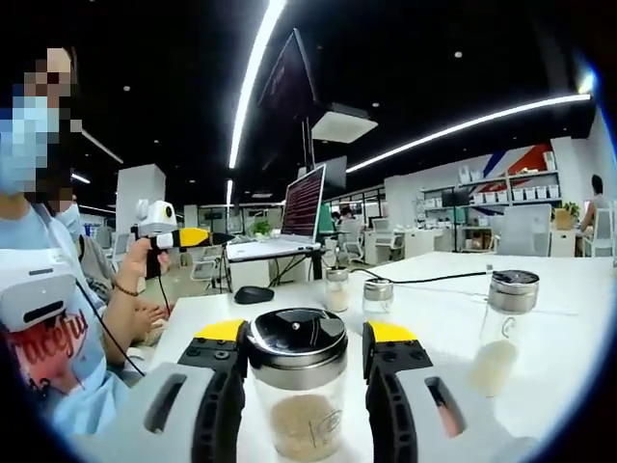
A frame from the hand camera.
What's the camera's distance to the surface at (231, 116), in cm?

About 265 cm.

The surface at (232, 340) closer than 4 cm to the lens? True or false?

False.

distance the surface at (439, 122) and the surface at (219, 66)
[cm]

approx 353 cm

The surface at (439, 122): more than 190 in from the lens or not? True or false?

False.

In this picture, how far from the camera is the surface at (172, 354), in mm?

About 209 mm.

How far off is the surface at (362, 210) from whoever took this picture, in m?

The depth is 5.13 m.

